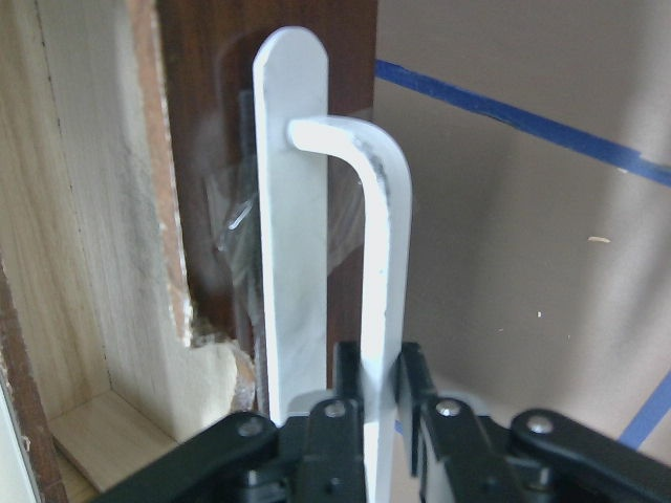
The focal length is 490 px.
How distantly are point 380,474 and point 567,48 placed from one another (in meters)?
0.20

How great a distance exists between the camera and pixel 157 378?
1.105 feet

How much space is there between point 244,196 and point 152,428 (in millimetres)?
300

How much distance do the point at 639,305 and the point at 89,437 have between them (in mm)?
366

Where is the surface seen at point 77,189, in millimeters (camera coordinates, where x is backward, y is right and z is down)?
(-327, -178, -41)

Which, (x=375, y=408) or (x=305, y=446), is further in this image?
(x=375, y=408)

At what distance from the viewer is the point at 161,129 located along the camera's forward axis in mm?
108

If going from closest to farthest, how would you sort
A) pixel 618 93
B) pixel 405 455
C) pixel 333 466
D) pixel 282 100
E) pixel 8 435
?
pixel 333 466 → pixel 282 100 → pixel 618 93 → pixel 8 435 → pixel 405 455

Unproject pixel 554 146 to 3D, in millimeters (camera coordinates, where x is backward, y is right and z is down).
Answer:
(-240, 103, -51)

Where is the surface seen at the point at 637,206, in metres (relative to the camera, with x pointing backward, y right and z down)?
(-0.225, 0.135, -0.020)

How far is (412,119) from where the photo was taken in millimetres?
286

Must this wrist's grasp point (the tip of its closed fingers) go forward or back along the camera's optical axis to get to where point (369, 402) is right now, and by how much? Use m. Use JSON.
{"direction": "back", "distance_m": 0.021}

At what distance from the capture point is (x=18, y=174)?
31.2 cm

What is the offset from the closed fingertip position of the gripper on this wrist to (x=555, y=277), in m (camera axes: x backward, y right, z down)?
(-0.100, 0.100, -0.024)

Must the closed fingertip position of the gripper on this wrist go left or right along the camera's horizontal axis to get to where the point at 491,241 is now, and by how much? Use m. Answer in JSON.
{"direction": "right", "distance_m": 0.072}

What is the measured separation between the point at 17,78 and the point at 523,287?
32.1 cm

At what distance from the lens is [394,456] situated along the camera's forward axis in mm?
372

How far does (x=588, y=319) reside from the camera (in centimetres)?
25.4

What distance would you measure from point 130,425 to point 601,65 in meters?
0.38

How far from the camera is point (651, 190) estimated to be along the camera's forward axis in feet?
0.72

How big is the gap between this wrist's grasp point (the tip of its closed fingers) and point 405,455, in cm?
23.8

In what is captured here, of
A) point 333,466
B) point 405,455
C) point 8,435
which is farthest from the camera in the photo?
point 405,455

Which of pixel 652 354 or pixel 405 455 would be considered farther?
pixel 405 455

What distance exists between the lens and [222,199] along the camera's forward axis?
0.396 ft

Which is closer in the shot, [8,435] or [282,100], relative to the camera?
[282,100]

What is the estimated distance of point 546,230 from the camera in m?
0.26
